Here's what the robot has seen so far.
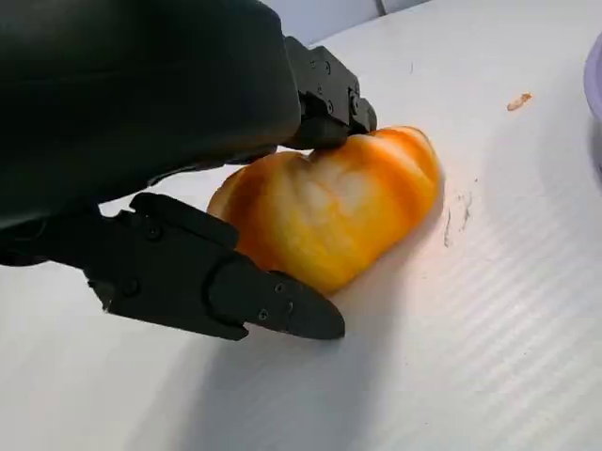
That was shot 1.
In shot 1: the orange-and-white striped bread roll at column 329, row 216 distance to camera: 137 millimetres
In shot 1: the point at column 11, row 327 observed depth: 288 millimetres
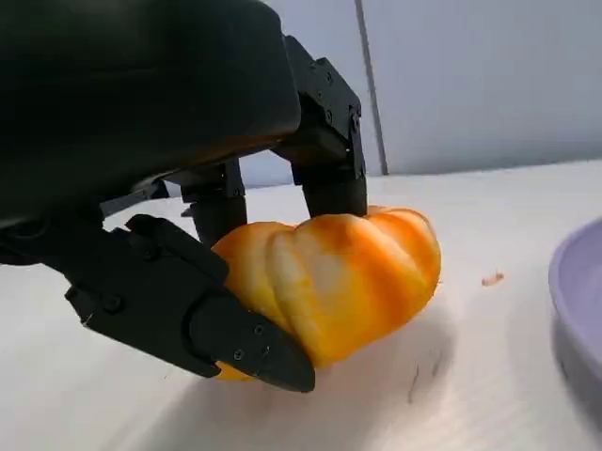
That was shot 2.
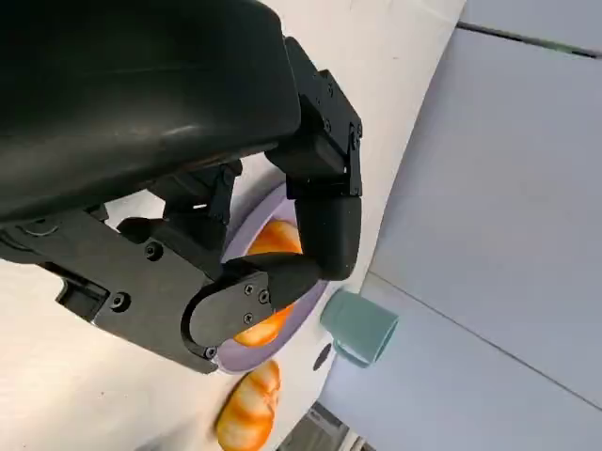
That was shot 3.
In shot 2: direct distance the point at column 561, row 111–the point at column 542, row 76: 38 millimetres
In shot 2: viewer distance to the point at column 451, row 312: 194 millimetres
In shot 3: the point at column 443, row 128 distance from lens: 495 millimetres
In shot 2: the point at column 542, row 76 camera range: 333 millimetres
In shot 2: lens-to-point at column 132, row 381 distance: 197 millimetres
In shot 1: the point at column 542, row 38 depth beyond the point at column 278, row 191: 86 millimetres
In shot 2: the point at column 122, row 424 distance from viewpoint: 169 millimetres
